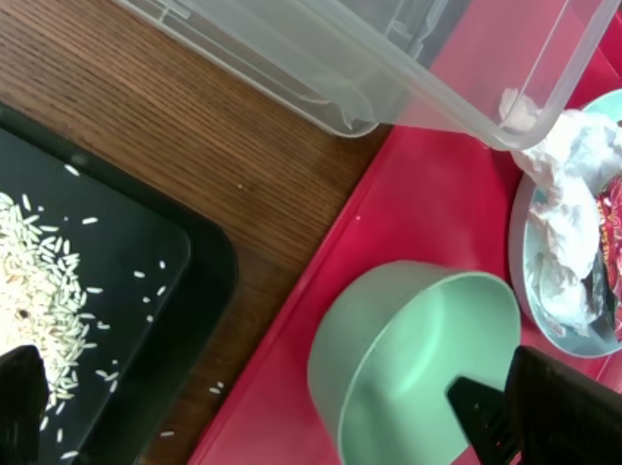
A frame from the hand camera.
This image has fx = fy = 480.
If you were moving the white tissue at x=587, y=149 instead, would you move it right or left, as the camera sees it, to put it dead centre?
left
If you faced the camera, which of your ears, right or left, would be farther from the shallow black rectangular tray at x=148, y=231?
left
